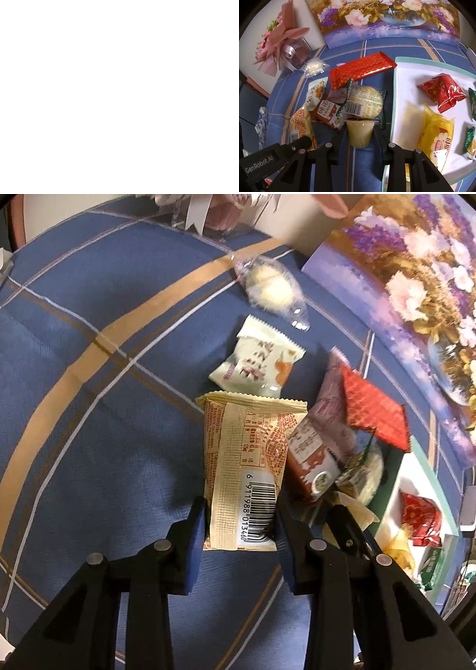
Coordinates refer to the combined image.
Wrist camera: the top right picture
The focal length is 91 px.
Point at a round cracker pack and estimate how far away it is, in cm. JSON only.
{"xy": [366, 100], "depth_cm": 12.7}
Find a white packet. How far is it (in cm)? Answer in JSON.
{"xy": [317, 91], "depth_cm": 19.2}
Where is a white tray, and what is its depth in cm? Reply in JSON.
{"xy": [405, 88], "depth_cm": 15.1}
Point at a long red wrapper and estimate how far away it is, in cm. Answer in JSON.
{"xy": [360, 69], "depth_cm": 15.0}
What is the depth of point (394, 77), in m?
0.14
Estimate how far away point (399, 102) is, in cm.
14.4
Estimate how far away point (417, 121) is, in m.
0.12
